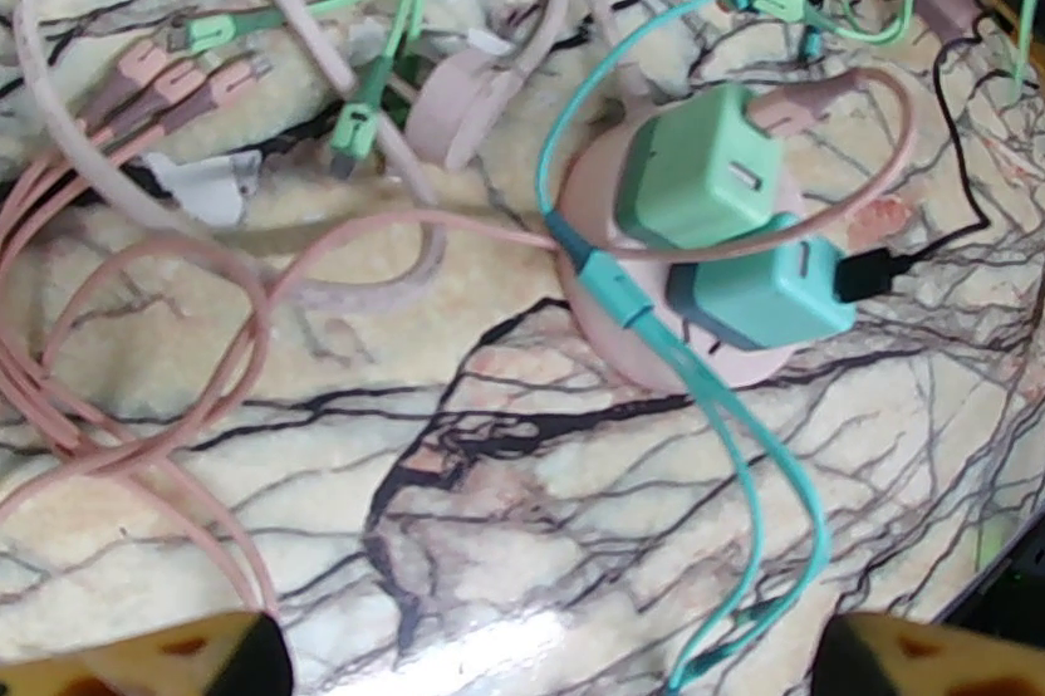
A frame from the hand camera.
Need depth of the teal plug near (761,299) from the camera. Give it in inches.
9.2 in
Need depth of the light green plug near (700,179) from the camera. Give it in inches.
8.8 in
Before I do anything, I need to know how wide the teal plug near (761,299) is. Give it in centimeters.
4.7 cm
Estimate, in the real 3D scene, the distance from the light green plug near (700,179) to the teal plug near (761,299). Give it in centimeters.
4.0 cm
